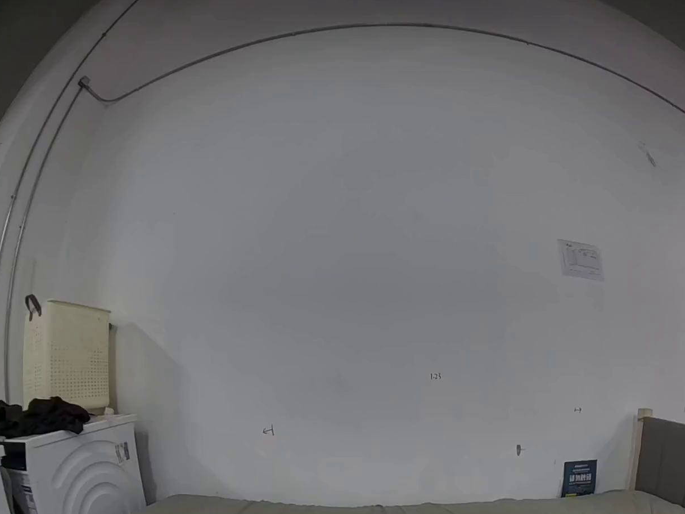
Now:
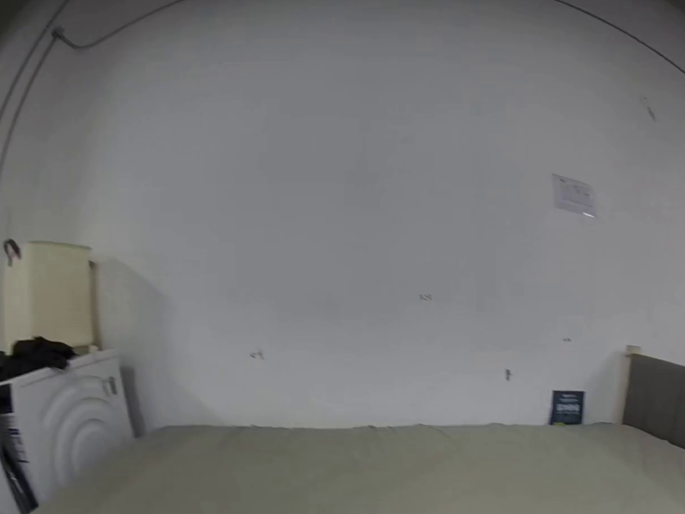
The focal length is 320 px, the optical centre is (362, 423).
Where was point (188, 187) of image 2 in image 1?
[203, 259]
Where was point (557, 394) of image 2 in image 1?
[569, 465]
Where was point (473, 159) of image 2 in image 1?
[479, 230]
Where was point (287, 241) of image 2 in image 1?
[298, 319]
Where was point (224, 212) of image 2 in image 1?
[237, 287]
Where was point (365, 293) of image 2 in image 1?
[374, 373]
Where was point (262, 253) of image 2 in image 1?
[274, 330]
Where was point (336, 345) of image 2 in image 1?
[346, 425]
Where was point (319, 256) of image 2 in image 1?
[329, 335]
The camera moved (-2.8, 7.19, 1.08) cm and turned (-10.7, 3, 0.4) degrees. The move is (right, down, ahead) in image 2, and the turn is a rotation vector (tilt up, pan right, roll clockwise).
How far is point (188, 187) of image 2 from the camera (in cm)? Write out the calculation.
Match in image 1: (203, 259)
Lens distortion: too large to triangulate
Depth by eye ≈ 94.3 cm
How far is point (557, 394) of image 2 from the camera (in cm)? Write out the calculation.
Match in image 1: (569, 465)
Lens distortion: too large to triangulate
Depth by eye ≈ 119.4 cm
